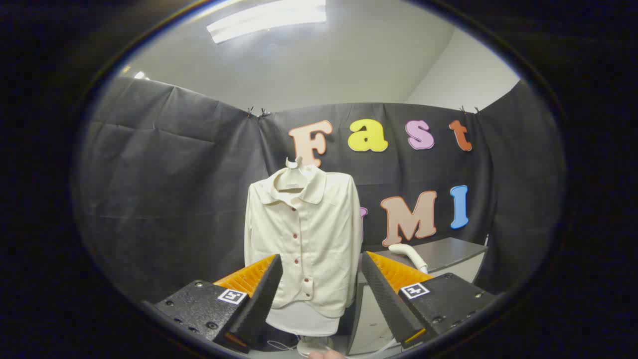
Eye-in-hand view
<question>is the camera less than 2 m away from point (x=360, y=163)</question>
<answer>yes</answer>
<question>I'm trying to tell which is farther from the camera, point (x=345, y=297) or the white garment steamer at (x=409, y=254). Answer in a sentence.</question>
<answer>The white garment steamer at (x=409, y=254) is the more distant one.</answer>
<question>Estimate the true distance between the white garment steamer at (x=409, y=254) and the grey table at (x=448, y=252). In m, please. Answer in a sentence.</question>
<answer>My estimate is 0.186 m.</answer>
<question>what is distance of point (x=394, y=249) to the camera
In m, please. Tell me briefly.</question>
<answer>Somewhere near 0.607 m.</answer>
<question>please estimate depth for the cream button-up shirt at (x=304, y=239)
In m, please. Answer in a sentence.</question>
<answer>Its depth is about 0.478 m.</answer>
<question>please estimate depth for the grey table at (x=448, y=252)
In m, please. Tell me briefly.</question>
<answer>Somewhere near 0.462 m.</answer>
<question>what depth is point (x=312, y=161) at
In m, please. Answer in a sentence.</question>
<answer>It's about 0.925 m away.</answer>
